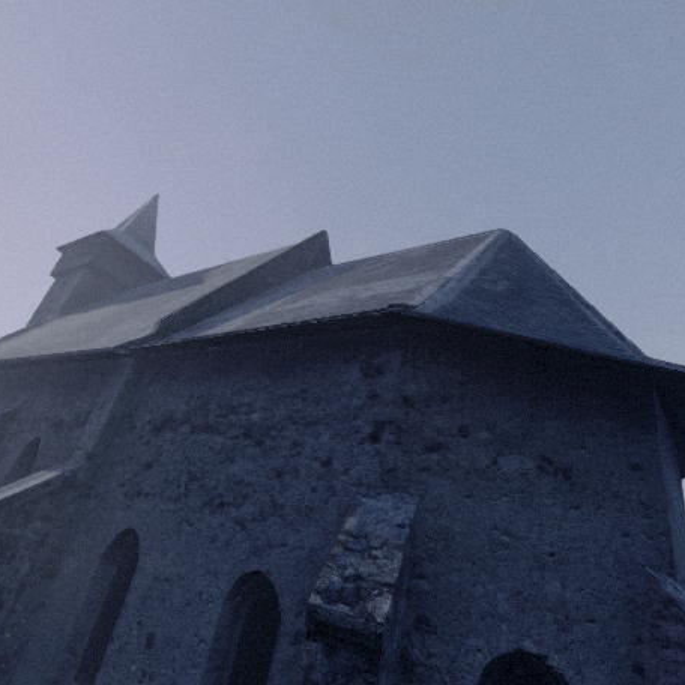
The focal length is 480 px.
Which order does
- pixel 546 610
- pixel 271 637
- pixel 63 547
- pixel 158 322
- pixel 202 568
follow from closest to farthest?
1. pixel 546 610
2. pixel 271 637
3. pixel 202 568
4. pixel 63 547
5. pixel 158 322

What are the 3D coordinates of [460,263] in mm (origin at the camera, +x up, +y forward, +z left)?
(1426, 8503, -2091)

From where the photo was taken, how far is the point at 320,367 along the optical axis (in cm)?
712

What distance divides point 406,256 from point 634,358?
584cm

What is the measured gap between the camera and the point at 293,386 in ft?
23.8

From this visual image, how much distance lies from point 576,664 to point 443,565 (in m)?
1.50

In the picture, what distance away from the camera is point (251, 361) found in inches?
318

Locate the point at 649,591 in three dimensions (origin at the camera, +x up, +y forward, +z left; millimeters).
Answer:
(-2562, 5457, -3206)

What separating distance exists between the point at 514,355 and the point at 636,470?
6.20 ft

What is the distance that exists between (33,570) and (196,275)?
36.9 ft

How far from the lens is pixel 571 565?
5.61 meters

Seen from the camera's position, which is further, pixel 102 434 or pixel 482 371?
pixel 102 434

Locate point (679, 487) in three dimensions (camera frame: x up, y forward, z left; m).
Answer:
(-2.20, 7.93, -5.23)

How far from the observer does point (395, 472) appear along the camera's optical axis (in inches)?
229

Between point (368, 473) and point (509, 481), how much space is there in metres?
1.65

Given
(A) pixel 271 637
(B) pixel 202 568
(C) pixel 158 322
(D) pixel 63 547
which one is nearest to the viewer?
(A) pixel 271 637

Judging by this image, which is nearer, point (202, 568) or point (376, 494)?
point (376, 494)

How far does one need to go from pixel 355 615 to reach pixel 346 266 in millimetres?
9705

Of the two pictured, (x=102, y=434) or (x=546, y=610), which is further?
(x=102, y=434)

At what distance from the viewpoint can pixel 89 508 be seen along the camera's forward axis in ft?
28.6

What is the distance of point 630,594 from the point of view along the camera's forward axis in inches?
219

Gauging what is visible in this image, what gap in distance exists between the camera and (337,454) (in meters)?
6.26

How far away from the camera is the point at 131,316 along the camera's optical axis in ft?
44.5
